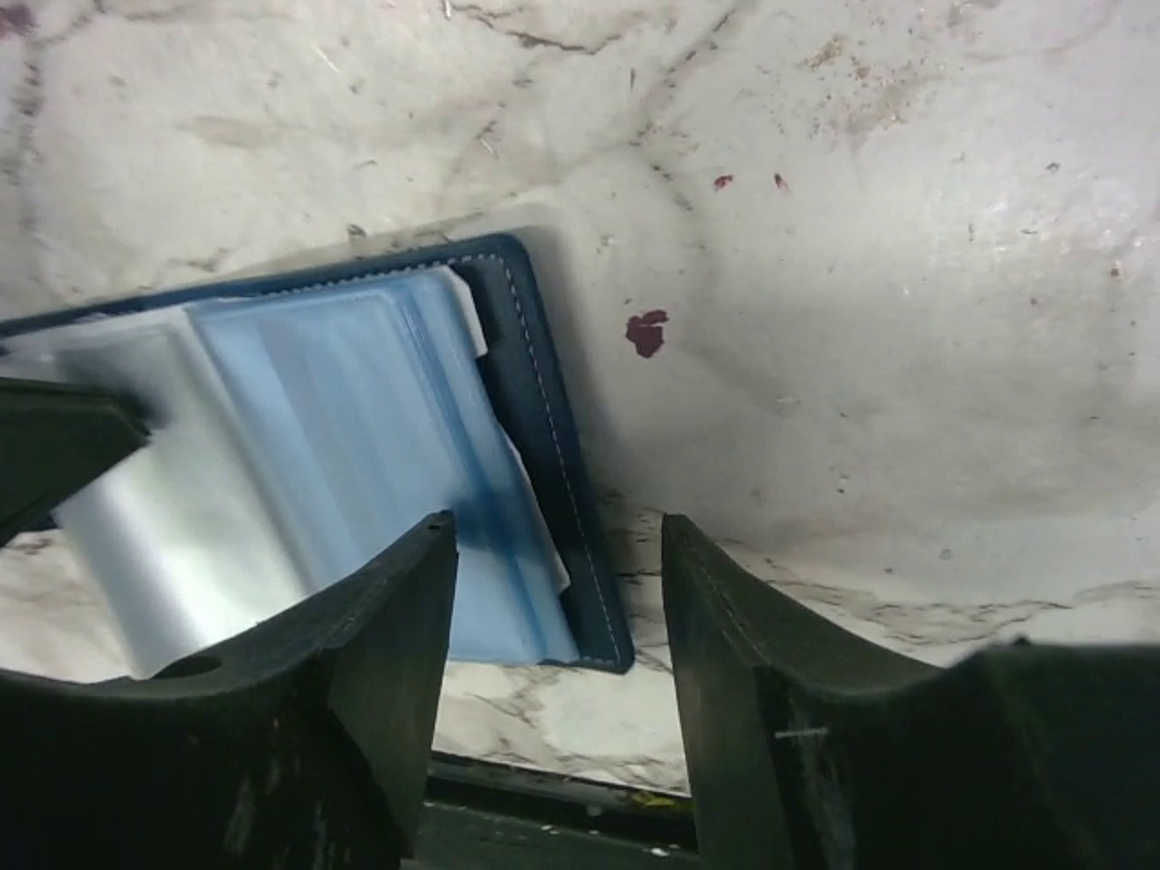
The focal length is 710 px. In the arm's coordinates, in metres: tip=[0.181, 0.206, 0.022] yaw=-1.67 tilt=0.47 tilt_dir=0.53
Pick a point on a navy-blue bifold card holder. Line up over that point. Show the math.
Navy-blue bifold card holder: at (521, 376)
Where the gripper would land: (561, 527)
Offset right in the picture ≈ -0.007 m
Offset up in the picture ≈ 0.034 m
Picture right, in the arm's axes = (cos(yaw), sin(yaw)) = (cos(-1.67), sin(-1.67)) = (-0.099, -0.995)
Picture up, in the arm's axes = (-sin(yaw), cos(yaw)) = (0.995, -0.099)
Move = offset right × picture right + offset up × picture up = -0.007 × (-0.099, -0.995) + 0.034 × (0.995, -0.099) = (0.035, 0.004) m
Goal = tip + move = (0.181, 0.206) + (0.035, 0.004) = (0.216, 0.210) m
Distance to move = √(0.035² + 0.004²) = 0.035 m
Already lined up (within 0.02 m)? 0.035 ≥ 0.02, so no
